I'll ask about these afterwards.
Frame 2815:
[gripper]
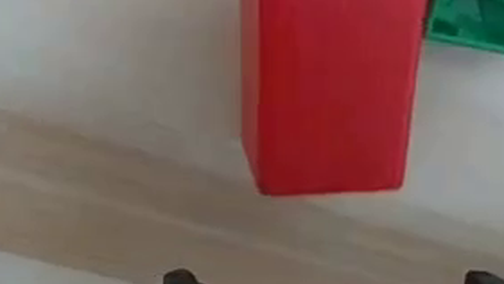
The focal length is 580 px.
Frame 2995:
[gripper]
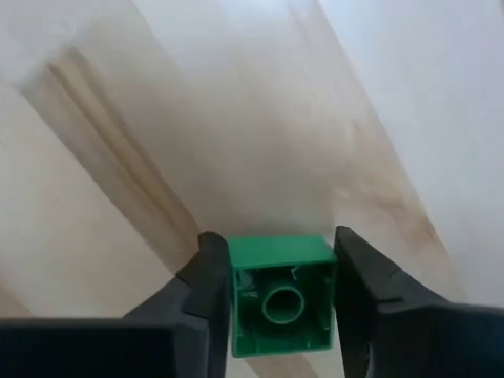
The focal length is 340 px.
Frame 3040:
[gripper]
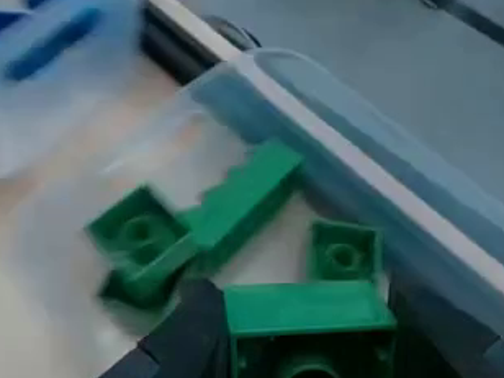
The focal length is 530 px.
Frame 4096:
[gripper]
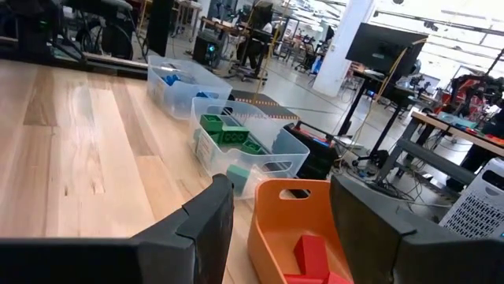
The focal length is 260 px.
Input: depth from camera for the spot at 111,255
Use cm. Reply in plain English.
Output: Around 3.5 cm.
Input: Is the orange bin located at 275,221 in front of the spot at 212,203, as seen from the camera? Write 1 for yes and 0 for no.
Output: 0
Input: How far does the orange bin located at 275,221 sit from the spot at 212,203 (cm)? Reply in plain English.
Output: Roughly 25.4 cm.
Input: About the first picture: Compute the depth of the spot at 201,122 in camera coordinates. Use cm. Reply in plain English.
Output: 13.9 cm from the camera.
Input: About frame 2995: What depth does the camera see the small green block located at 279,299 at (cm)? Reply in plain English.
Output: Somewhere near 9.6 cm.
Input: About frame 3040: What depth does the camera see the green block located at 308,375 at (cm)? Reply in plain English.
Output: Looks like 9.1 cm.
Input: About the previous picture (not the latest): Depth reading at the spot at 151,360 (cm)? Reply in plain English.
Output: Depth: 6.9 cm.
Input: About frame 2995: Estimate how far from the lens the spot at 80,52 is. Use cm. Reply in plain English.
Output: Maybe 9.5 cm.
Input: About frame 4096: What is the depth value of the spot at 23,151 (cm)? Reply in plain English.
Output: Somewhere near 30.7 cm.
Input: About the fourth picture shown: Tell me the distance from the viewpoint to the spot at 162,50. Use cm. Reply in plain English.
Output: I'd estimate 369.9 cm.
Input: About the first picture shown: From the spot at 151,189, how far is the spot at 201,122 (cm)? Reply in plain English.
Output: Best guess: 2.1 cm.
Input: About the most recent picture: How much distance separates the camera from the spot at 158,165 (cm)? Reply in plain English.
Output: It's about 37.4 cm away.
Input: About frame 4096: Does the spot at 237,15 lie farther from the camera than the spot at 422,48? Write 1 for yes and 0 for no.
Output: 1
